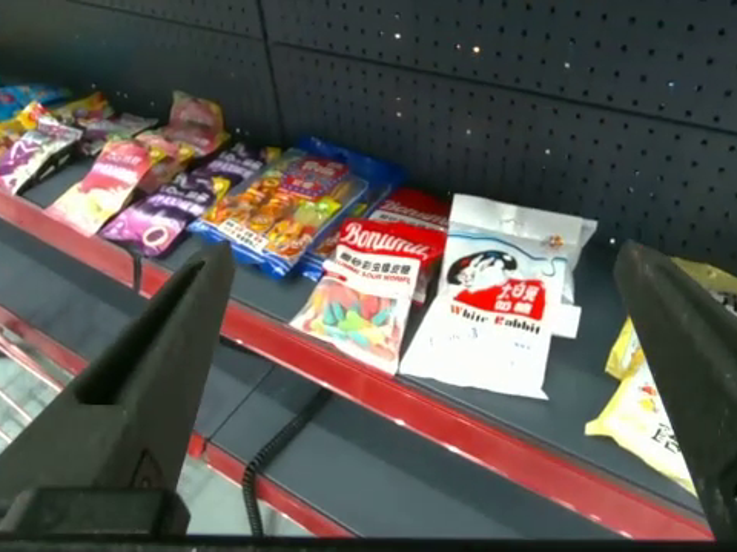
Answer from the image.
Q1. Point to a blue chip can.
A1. not found

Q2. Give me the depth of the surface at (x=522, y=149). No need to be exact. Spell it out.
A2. six hundred millimetres

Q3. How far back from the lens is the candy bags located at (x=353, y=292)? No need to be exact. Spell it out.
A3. five hundred forty-two millimetres

